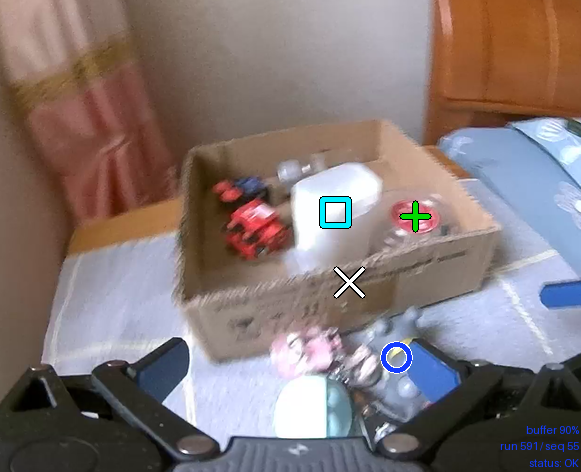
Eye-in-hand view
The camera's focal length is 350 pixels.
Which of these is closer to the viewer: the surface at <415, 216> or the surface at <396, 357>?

surface at <396, 357>

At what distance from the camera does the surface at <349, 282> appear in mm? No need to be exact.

233

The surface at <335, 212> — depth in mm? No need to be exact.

253

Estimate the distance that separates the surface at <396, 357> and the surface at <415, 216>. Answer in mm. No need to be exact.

129

